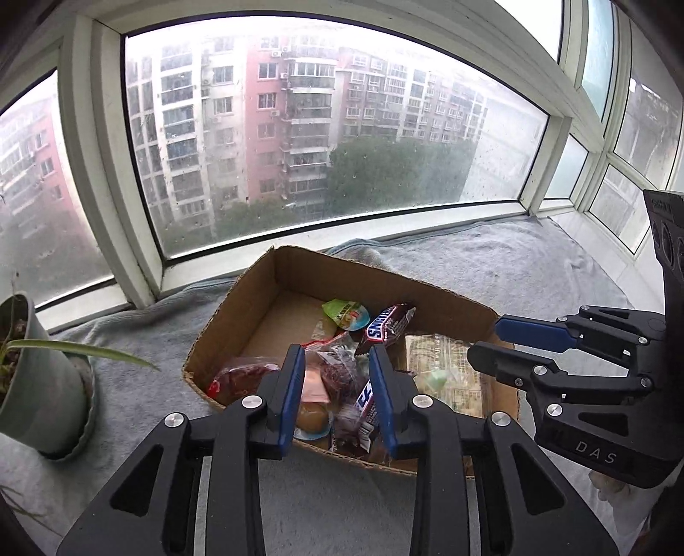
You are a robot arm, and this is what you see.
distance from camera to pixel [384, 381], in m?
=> 0.090m
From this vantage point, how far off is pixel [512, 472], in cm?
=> 4.2cm
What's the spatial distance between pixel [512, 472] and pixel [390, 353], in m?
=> 0.198m
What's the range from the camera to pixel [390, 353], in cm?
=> 23.9cm
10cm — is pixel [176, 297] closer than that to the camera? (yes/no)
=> no
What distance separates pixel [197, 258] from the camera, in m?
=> 0.301m
